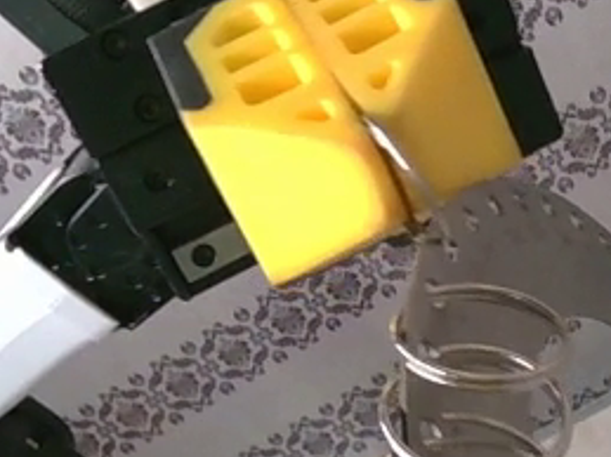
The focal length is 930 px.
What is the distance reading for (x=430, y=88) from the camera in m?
0.143

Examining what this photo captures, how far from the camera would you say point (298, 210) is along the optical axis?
0.490 ft

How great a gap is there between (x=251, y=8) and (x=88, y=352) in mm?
709

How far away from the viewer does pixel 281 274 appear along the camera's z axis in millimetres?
160

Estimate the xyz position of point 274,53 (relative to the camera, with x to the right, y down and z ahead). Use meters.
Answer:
(-0.005, -0.030, 0.160)

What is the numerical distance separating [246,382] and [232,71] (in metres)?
0.717

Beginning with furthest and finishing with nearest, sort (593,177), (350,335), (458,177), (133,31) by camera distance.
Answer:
1. (350,335)
2. (593,177)
3. (133,31)
4. (458,177)

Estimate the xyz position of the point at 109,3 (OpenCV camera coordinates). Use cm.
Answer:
(-5.6, -6.4, 27.0)

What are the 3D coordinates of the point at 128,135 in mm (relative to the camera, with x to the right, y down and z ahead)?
(-39, -20, 207)

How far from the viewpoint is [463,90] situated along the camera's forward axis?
0.150m

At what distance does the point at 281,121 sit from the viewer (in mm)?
145

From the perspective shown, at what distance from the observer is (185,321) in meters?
0.829

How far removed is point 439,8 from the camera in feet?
0.499

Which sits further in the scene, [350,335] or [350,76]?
[350,335]

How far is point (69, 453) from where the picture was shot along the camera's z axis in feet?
1.702

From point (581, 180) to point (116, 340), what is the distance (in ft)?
1.409

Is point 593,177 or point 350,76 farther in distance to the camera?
point 593,177

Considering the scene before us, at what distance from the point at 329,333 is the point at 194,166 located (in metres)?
0.638

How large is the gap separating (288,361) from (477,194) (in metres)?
0.718

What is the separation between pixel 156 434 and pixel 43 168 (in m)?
0.285

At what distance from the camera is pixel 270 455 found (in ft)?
2.962

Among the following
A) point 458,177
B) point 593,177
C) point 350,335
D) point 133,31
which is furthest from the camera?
point 350,335

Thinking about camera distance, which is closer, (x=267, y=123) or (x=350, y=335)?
(x=267, y=123)
